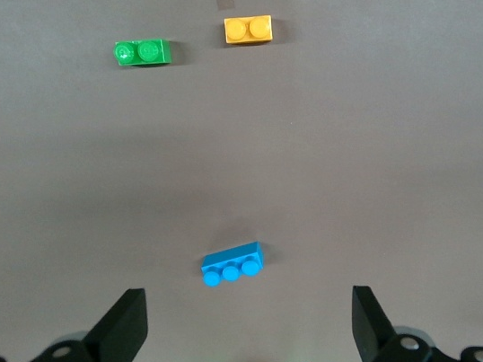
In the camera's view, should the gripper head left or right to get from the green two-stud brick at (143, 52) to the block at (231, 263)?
right
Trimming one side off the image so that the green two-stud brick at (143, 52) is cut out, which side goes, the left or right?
left
